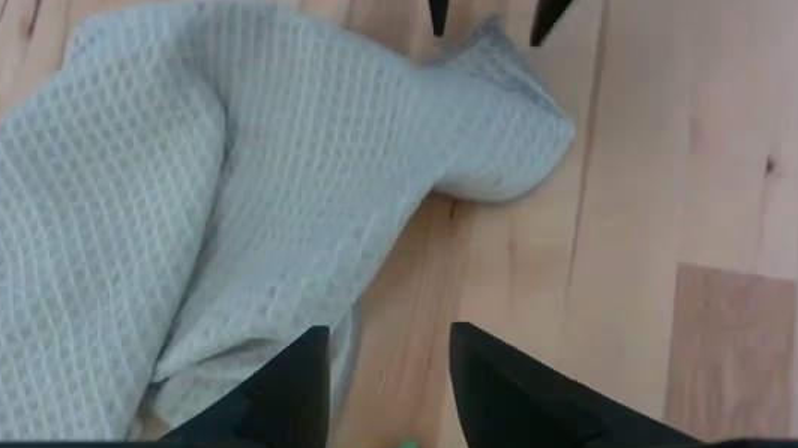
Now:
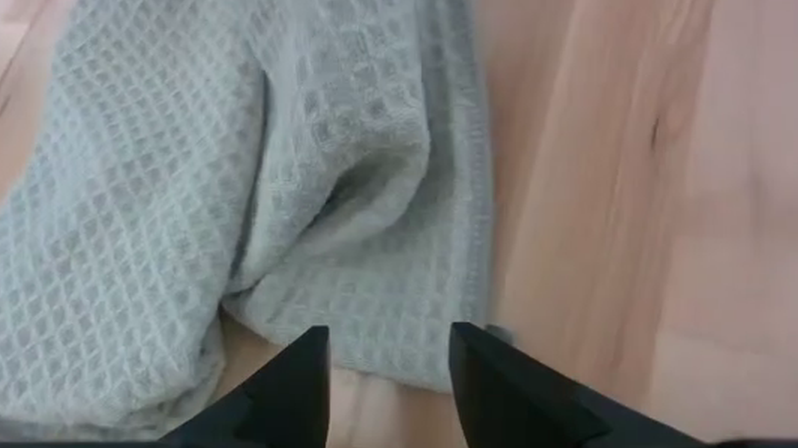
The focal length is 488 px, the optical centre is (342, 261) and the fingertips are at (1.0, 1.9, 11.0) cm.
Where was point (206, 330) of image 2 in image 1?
[135, 409]
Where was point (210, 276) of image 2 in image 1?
[144, 366]
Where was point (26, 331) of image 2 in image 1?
out of view
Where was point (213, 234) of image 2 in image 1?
[151, 330]
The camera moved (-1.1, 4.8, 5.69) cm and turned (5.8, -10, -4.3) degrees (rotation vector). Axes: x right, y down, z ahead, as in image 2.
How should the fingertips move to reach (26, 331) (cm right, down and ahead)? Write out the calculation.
In image 1: out of view, so can't triangulate
Depth by eye ≈ 15.8 cm
Right of the camera ≈ -10.4 cm
Down from the camera ≈ 2.3 cm
Offset = (right, down, depth) − fingertips = (-10.4, 2.3, 15.8) − (1.0, 1.9, 11.0) = (-11.4, 0.4, 4.8) cm
Is that point where the fingertips would close? no
